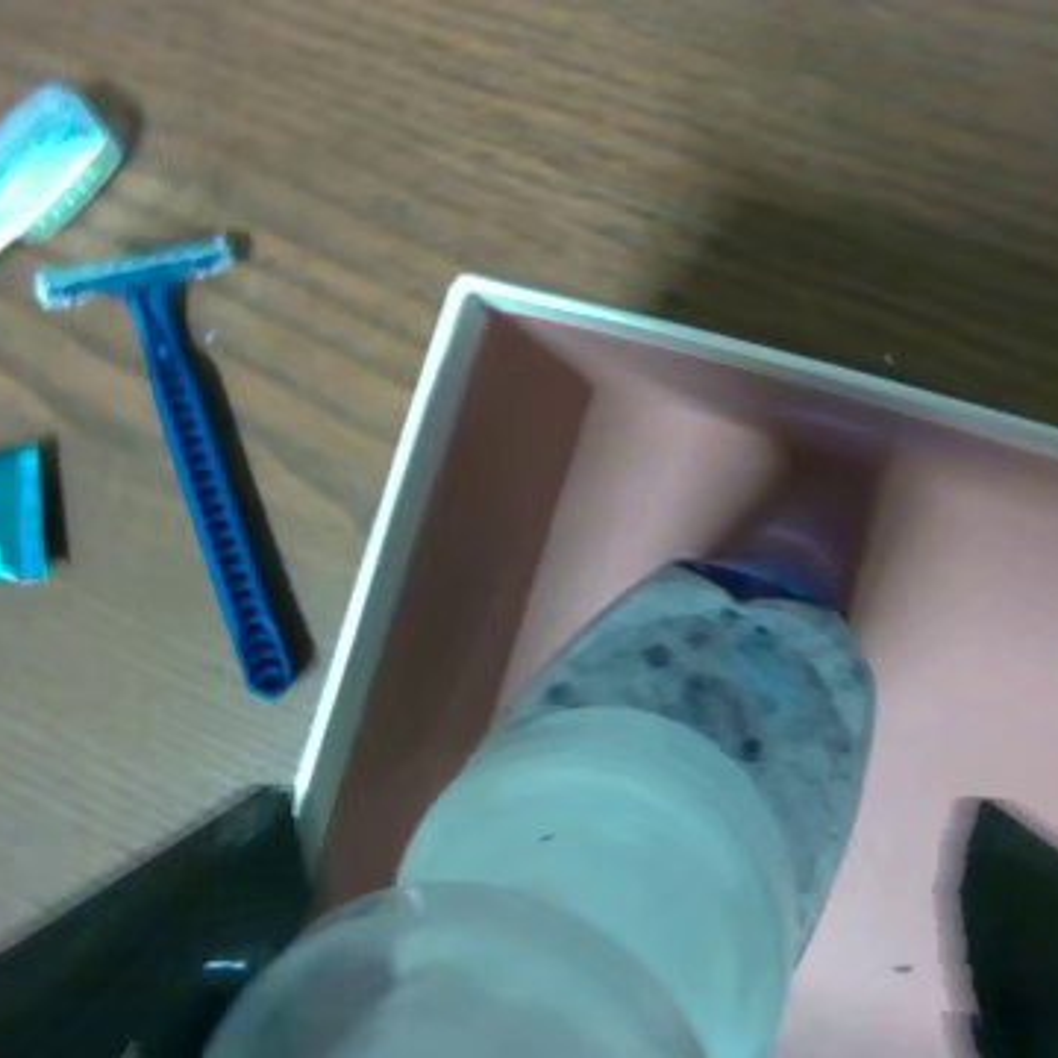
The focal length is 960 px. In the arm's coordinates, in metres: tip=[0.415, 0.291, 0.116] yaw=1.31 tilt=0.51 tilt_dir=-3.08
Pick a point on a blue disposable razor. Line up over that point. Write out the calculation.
Blue disposable razor: pixel (145, 277)
Spot straight below the gripper: (615, 874)
Gap right in the image ≈ -0.139 m
Gap up in the image ≈ 0.103 m
Image right, in the arm's axes = (cos(yaw), sin(yaw)) = (cos(1.31), sin(1.31)) = (0.258, 0.966)
Image up, in the arm's axes = (-sin(yaw), cos(yaw)) = (-0.966, 0.258)
Move = gap right * image right + gap up * image up = -0.139 * (0.258, 0.966) + 0.103 * (-0.966, 0.258) = (-0.135, -0.108) m
Target = tip + move = (0.415, 0.291) + (-0.135, -0.108) = (0.280, 0.183) m
Length of the move = sqrt((-0.135)^2 + (-0.108)^2) = 0.173 m
Lined up before moving (within 0.02 m)? 0.173 >= 0.02, so no
